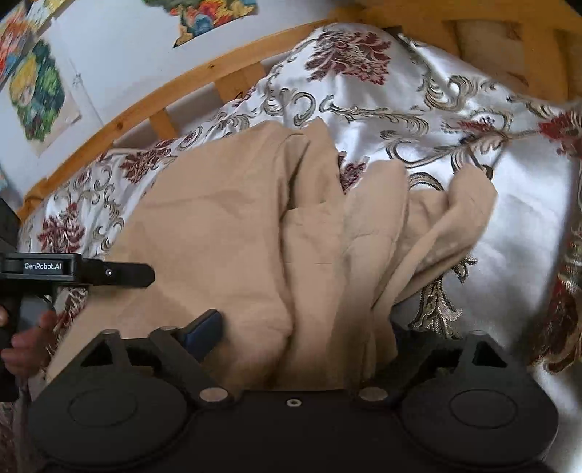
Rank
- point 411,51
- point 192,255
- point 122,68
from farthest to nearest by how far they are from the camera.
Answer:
point 122,68
point 411,51
point 192,255

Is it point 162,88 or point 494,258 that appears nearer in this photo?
point 494,258

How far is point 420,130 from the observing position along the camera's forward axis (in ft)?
0.748

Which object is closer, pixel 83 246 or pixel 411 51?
pixel 411 51

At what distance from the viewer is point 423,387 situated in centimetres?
5.3

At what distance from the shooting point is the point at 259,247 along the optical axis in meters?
0.145

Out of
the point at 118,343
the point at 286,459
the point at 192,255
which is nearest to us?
the point at 286,459

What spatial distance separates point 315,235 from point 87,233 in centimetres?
56.2

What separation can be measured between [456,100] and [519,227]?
0.215m

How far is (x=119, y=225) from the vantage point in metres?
0.418

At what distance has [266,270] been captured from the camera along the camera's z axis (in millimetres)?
136

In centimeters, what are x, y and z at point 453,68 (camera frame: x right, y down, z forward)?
(18.8, -21.9, 22.8)

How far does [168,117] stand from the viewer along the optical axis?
0.569 m

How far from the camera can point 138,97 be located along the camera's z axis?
0.564 meters

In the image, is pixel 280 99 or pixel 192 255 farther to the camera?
pixel 280 99

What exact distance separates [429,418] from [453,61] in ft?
1.210

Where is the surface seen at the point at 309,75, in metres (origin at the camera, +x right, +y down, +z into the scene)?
(0.022, -0.273, 0.359)

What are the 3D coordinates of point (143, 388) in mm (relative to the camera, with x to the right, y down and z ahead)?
(-36, 33, 51)

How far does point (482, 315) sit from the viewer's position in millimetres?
99

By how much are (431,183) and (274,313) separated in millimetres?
113

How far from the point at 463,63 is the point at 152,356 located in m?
0.391

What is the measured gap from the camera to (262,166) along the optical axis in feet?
0.608

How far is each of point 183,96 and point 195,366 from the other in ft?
2.197
